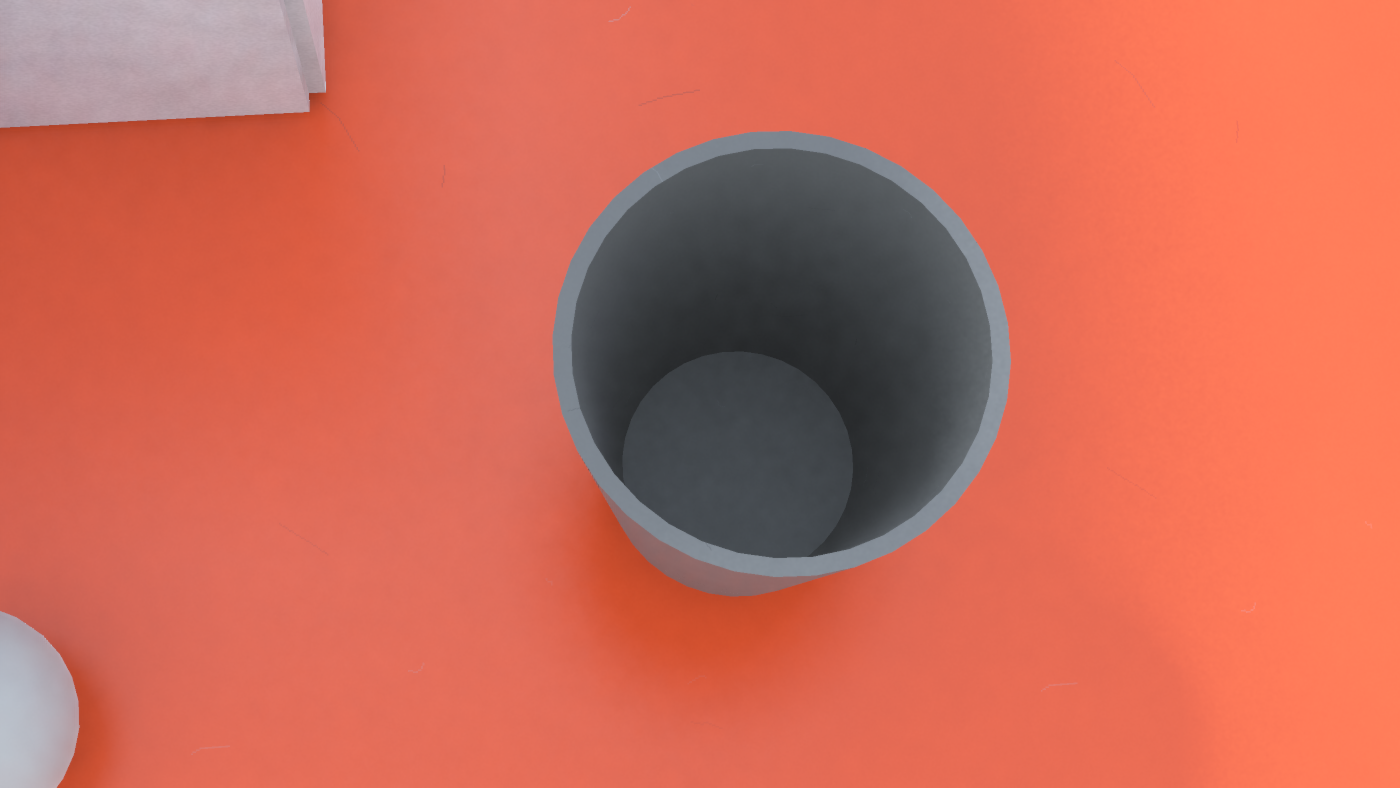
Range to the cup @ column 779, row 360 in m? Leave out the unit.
0.481
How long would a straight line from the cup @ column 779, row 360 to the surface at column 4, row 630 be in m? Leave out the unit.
0.157
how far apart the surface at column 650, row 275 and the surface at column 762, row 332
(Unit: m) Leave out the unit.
0.051
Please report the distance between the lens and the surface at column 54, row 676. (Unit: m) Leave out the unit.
0.433
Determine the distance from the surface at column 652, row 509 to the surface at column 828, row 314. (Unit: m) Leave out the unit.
0.055
